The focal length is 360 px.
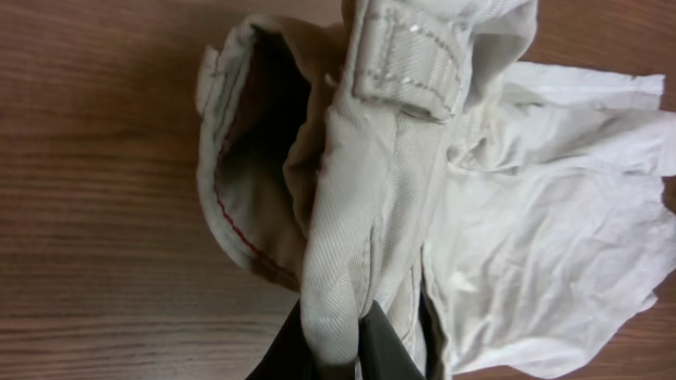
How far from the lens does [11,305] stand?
0.688 feet

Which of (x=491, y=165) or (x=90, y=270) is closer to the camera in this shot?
(x=90, y=270)

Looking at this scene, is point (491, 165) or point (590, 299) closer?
point (491, 165)

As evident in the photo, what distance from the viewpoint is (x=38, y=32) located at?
7.83 inches

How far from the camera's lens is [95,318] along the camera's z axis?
0.739 ft

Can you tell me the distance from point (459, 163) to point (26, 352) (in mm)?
315

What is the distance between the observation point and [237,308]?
0.26m

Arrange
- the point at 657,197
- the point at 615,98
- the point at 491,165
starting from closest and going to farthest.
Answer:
the point at 491,165 < the point at 615,98 < the point at 657,197

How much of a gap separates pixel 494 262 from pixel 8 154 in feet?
1.16

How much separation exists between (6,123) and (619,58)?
1.661 ft

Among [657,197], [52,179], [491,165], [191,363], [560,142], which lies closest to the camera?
[52,179]

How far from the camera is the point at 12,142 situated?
0.659ft

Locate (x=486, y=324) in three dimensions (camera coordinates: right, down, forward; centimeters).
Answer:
(12.7, 11.6, 30.2)

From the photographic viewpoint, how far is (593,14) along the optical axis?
1.100 feet

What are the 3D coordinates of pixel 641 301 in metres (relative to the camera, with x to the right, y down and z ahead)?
(0.338, 0.125, 0.390)

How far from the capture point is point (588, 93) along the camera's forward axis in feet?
1.10

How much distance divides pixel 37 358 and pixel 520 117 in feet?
1.28

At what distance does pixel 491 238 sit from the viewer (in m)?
0.31

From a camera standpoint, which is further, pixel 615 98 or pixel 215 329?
pixel 615 98

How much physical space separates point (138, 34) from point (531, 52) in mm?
314

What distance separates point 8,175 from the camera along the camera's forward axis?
0.662 ft

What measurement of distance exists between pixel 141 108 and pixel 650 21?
1.585ft

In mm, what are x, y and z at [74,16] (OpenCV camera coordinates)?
(-152, -100, 203)
